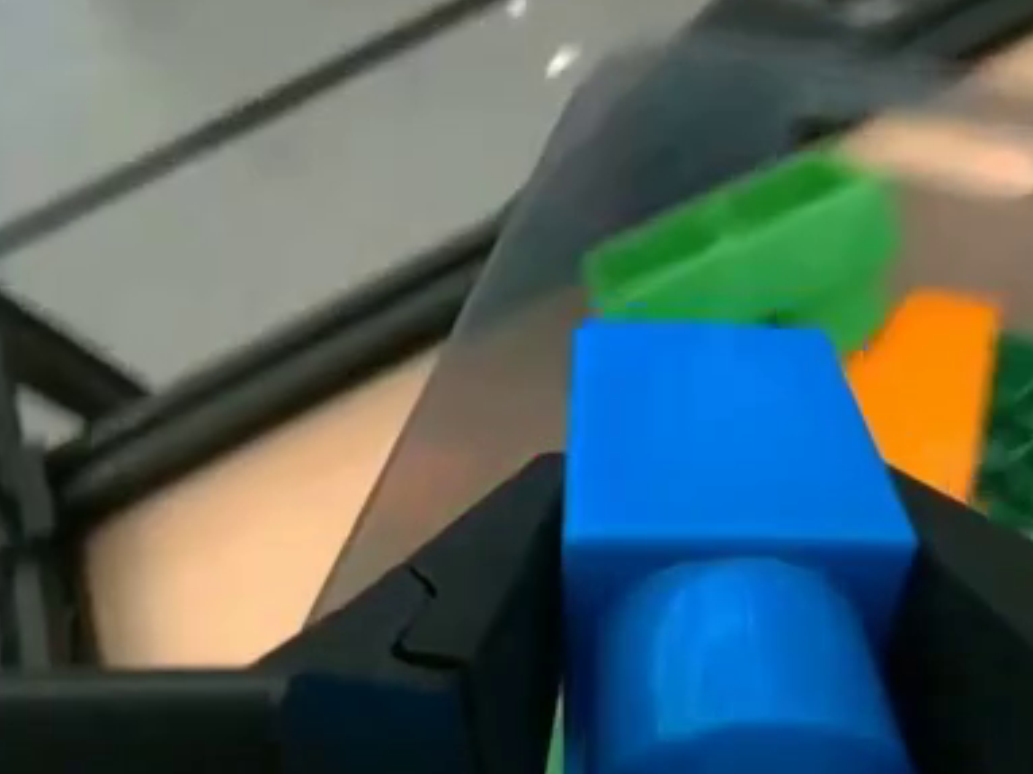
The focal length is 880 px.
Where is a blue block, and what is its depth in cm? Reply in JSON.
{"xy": [740, 710], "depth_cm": 6.5}
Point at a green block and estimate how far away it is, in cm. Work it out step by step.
Location: (761, 252)
Edge pixels: (640, 223), (894, 256)
Size in the image = √((894 − 640)² + (256 − 223)²) = 256 px
Real size ≈ 5.3 cm
Distance from the camera = focal length × real size ÷ size in the image = 880 × 5.3 ÷ 256 = 18.2 cm
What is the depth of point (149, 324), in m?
1.437
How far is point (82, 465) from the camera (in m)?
0.242
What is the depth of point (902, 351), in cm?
19.5
